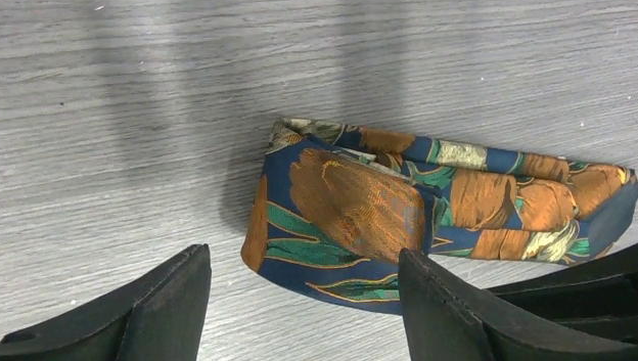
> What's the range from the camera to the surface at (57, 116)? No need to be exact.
6 inches
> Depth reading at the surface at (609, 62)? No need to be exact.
11 inches
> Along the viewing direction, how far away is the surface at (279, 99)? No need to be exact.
8 inches
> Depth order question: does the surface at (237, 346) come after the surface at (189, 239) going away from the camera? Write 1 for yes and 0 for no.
1
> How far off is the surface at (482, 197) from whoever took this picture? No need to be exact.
10 inches
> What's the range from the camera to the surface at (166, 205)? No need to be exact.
7 inches
